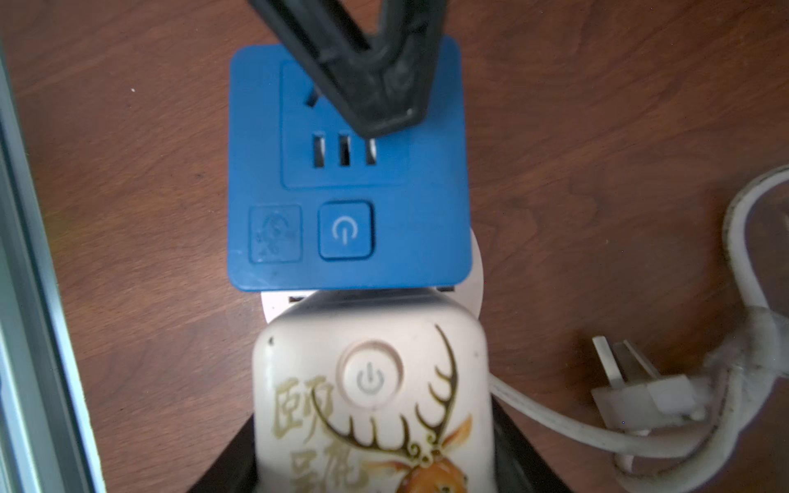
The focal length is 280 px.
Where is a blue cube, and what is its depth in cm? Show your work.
Location: (350, 222)
Endpoints: (229, 171), (466, 161)
Size in the image = √((466 − 229)² + (171 − 161)²) = 237 px
Physical size ≈ 6.3 cm
Distance from the camera = focal length × physical size ÷ size in the image = 280 × 6.3 ÷ 237 = 7.4 cm
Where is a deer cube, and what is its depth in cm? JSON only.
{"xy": [371, 384], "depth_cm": 6.0}
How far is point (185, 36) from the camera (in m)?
0.157
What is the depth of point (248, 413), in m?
0.150
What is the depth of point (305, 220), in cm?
7.2
